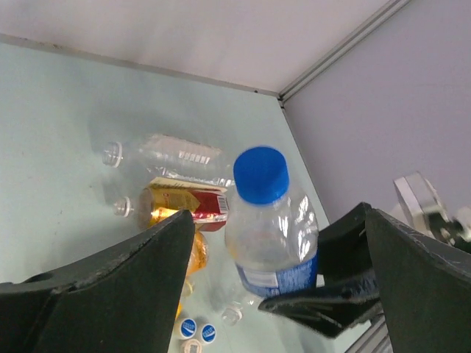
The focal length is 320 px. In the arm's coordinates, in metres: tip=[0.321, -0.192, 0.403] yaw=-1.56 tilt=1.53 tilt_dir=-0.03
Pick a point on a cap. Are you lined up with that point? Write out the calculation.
Cap: at (260, 172)
Spot straight below the gripper: (61, 332)
Error right in the picture ≈ -0.004 m
Error up in the picture ≈ 0.028 m
Picture right, in the arm's axes = (cos(yaw), sin(yaw)) = (cos(-1.56), sin(-1.56)) = (0.011, -1.000)
Picture up, in the arm's axes = (-sin(yaw), cos(yaw)) = (1.000, 0.011)
Move = error right × picture right + error up × picture up = -0.004 × (0.011, -1.000) + 0.028 × (1.000, 0.011) = (0.028, 0.004) m
Goal = tip + move = (0.321, -0.192) + (0.028, 0.004) = (0.349, -0.188) m
Distance to move = √(0.028² + 0.004²) = 0.028 m
Lined up (within 0.02 m)? 0.028 ≥ 0.02, so no
